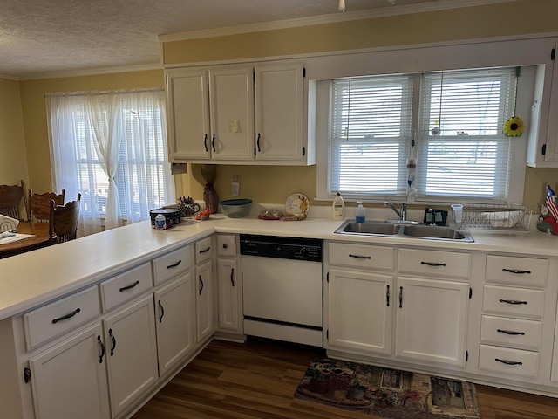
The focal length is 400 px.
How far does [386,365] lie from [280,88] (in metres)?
2.11

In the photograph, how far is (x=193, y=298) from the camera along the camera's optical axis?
2762mm

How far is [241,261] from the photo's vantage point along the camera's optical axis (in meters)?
2.95

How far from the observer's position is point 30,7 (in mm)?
2570

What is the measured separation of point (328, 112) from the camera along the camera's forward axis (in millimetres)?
3139

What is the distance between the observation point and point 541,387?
7.86 ft

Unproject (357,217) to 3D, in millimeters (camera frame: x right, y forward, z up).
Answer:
(602, 3045, -63)

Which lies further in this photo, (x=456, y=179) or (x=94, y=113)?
(x=94, y=113)

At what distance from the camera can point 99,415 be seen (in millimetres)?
1982

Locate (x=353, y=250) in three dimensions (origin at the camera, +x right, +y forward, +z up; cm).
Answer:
(49, 264, -27)

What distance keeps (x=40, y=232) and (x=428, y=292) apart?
3290mm

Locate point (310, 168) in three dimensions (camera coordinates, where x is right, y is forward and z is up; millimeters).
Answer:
(259, 3254, 338)

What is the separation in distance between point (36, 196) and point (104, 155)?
0.85 m

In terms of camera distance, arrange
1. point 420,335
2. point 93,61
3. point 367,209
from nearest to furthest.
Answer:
point 420,335 → point 367,209 → point 93,61

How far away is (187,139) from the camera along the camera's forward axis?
131 inches

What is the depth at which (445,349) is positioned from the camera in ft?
8.28

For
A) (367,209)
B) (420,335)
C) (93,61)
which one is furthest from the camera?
(93,61)

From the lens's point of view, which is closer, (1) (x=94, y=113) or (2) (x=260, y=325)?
(2) (x=260, y=325)

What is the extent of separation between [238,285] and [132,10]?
2.04 m

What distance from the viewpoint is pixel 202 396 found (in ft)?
8.00

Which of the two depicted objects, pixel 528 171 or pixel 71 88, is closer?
pixel 528 171

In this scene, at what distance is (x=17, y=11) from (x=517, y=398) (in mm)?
3990

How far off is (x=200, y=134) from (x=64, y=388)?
2080mm
